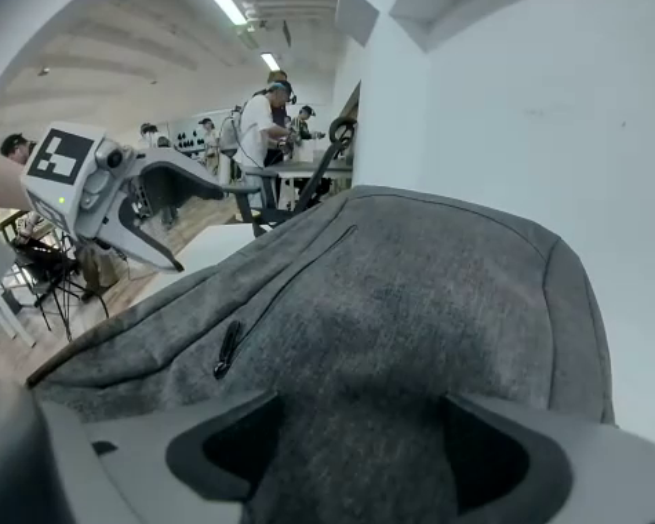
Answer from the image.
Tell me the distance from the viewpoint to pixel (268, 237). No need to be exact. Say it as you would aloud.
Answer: twenty-two centimetres
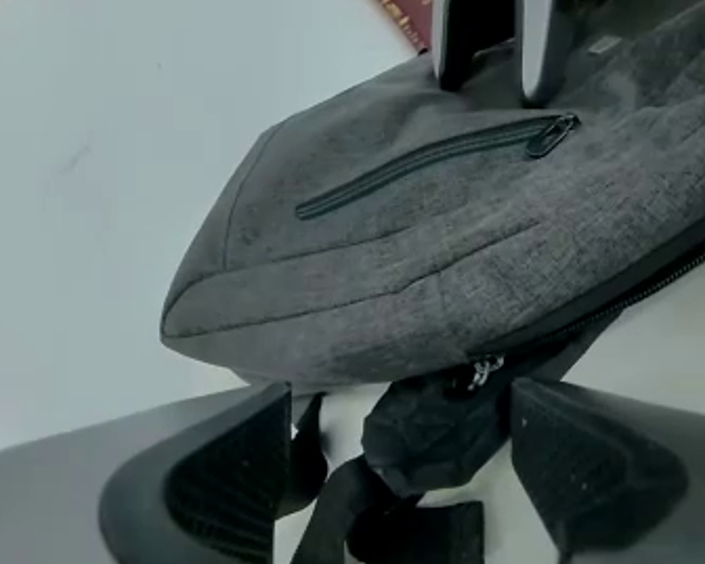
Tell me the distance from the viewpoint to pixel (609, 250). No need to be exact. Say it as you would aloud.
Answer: seven centimetres
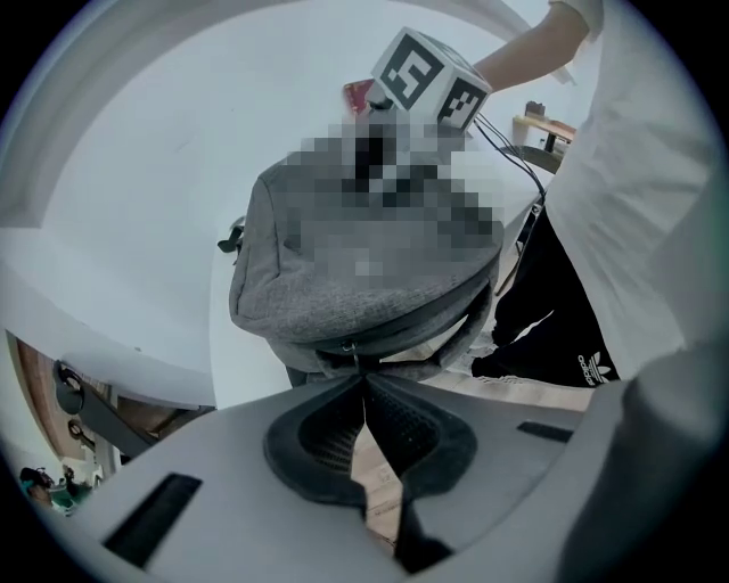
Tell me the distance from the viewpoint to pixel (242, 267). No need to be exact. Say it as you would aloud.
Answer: twenty centimetres
